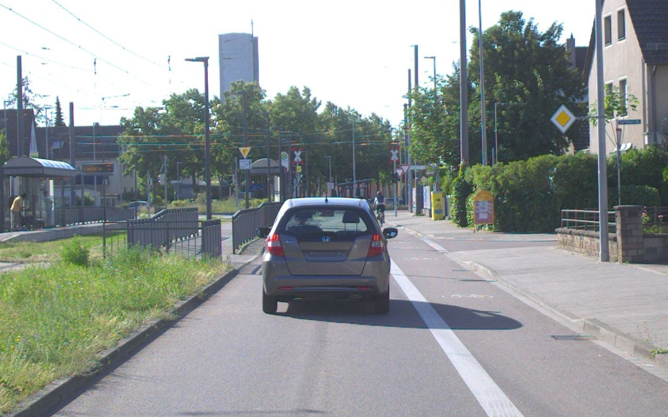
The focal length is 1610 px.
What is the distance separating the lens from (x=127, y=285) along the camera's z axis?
21.6 meters

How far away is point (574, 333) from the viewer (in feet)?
59.7

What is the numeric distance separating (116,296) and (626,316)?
20.1 feet

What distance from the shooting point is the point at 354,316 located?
66.6 feet

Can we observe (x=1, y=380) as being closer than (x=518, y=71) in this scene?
Yes

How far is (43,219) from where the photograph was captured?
2597 inches

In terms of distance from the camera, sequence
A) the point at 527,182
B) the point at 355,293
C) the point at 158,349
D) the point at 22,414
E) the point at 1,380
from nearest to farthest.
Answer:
the point at 22,414 < the point at 1,380 < the point at 158,349 < the point at 355,293 < the point at 527,182

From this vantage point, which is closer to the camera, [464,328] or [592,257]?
[464,328]

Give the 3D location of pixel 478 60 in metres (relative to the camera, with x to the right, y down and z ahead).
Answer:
(5.76, -5.89, 64.41)

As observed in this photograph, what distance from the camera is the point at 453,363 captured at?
1500 cm

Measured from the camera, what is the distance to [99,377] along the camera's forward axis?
13.3m

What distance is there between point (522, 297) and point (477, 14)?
4095 centimetres

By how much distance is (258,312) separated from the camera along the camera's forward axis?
825 inches

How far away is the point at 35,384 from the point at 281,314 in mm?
8486

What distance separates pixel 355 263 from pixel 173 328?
2.77 m

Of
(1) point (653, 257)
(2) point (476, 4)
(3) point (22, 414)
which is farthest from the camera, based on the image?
(2) point (476, 4)

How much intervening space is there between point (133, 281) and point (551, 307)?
5.78m

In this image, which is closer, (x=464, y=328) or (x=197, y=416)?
(x=197, y=416)

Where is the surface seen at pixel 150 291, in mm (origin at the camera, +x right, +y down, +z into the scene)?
(-2332, 1043, 20529)

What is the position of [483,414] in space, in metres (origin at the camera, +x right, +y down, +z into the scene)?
(1.08, 1.47, 11.58)

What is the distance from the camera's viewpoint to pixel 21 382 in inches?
471

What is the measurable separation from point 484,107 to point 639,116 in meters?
12.8

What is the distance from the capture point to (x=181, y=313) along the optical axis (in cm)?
1918
